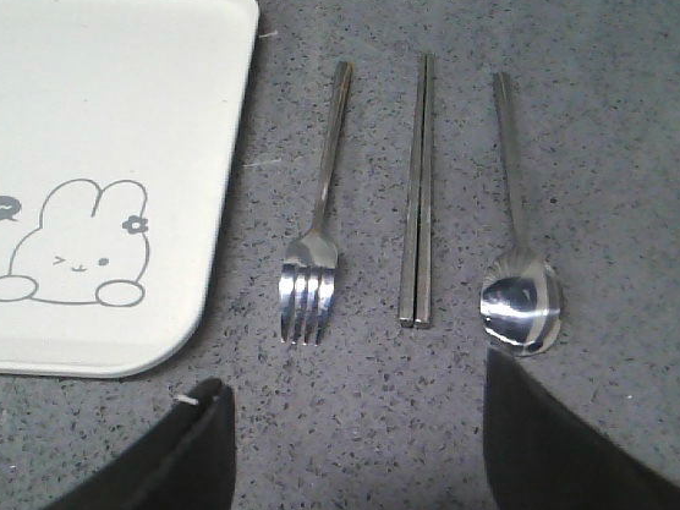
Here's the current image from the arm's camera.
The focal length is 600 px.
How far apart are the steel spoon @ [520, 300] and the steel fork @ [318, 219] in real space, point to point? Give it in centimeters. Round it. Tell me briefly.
I get 10 centimeters.

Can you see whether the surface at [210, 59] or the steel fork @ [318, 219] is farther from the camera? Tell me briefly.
The surface at [210, 59] is further.

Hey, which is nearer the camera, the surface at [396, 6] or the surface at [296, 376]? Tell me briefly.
The surface at [296, 376] is nearer the lens.

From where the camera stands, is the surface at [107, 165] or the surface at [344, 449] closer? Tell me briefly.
The surface at [344, 449] is nearer the lens.

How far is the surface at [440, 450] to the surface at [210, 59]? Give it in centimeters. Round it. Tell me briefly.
Approximately 25 centimeters.

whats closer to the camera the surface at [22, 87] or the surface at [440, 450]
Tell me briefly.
The nearer one is the surface at [440, 450].

